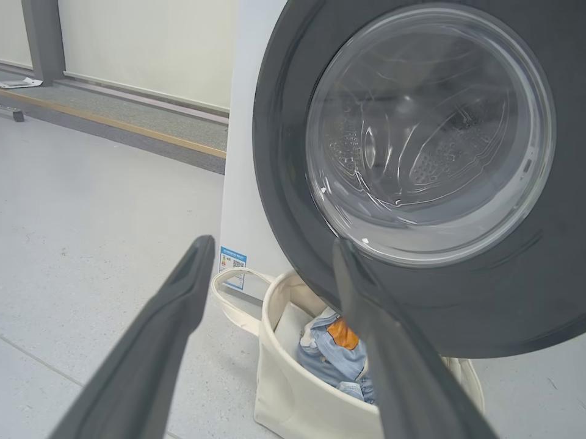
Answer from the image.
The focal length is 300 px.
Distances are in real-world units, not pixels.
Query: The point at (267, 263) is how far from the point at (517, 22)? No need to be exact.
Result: approximately 23 inches
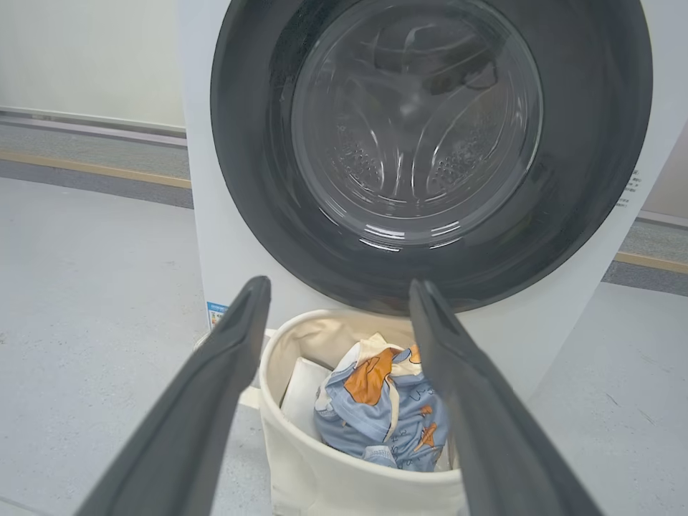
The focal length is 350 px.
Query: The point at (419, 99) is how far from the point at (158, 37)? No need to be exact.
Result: approximately 55 inches
